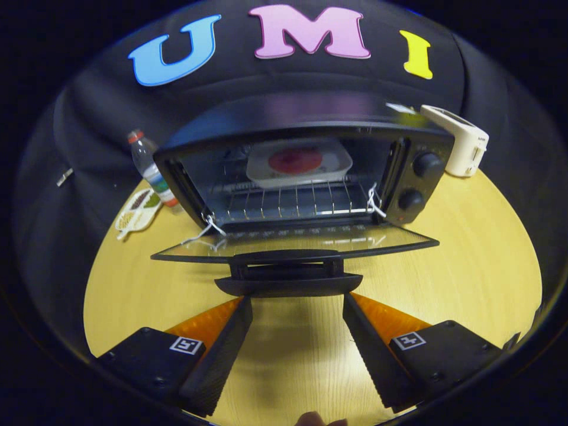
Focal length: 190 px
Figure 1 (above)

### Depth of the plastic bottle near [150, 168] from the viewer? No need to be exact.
28 cm

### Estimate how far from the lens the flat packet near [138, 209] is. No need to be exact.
41 cm

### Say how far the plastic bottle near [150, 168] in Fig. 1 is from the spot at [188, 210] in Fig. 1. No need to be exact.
14 cm

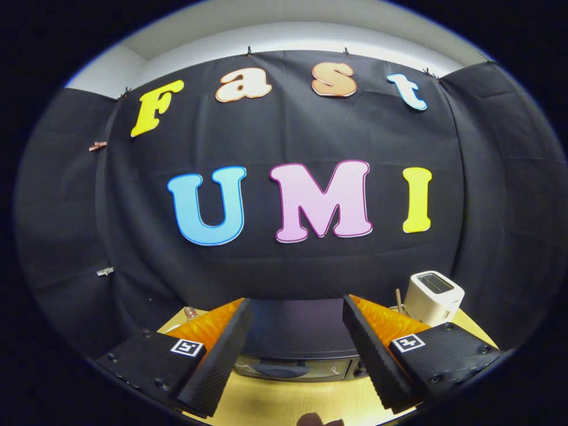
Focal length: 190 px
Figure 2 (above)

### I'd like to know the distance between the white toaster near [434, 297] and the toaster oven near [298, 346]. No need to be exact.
40 cm

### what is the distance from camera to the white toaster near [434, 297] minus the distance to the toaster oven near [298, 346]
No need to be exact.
9 cm

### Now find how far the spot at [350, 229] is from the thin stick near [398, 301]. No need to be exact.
34 cm

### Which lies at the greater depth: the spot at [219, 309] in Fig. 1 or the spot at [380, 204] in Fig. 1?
The spot at [380, 204] in Fig. 1

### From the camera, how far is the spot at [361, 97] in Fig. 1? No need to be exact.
24 cm

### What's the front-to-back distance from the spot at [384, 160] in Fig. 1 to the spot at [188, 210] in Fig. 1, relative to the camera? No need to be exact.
6 cm

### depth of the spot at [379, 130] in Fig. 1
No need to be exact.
15 cm

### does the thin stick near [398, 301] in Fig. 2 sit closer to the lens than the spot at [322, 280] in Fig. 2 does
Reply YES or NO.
YES

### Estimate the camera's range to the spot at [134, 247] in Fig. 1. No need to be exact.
33 cm

